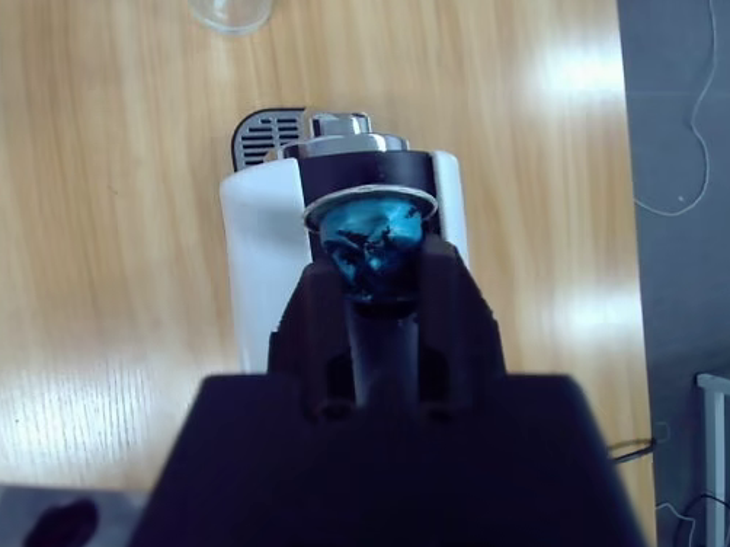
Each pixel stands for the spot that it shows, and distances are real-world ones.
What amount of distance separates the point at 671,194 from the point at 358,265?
1.760 meters

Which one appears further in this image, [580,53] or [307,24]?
[580,53]

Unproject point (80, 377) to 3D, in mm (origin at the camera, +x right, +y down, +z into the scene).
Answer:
(-204, 75, 319)

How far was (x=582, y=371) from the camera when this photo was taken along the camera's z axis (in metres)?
0.449

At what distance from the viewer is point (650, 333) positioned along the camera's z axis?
1467 mm

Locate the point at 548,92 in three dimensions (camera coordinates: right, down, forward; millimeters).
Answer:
(186, -183, 428)

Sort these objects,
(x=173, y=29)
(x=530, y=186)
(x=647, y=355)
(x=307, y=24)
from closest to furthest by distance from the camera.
1. (x=173, y=29)
2. (x=307, y=24)
3. (x=530, y=186)
4. (x=647, y=355)

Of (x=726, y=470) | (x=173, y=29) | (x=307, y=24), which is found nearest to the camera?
(x=173, y=29)

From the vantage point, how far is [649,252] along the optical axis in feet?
4.766

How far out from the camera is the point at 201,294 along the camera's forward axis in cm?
34.0

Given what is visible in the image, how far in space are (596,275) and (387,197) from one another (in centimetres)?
41.4

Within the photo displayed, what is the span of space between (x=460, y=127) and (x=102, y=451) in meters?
0.396

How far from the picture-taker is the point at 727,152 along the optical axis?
1550mm

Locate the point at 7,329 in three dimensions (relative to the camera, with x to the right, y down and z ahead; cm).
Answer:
(-24.5, 3.9, 30.5)

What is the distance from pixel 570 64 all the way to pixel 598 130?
7.4 cm

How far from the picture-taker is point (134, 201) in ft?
1.066

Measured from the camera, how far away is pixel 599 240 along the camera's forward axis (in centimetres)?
45.1

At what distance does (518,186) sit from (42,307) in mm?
407

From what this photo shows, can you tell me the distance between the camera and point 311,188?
146 mm

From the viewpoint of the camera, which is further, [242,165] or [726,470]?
[726,470]

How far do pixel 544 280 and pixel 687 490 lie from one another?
1717 millimetres

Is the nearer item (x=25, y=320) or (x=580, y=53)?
(x=25, y=320)

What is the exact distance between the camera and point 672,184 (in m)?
1.474
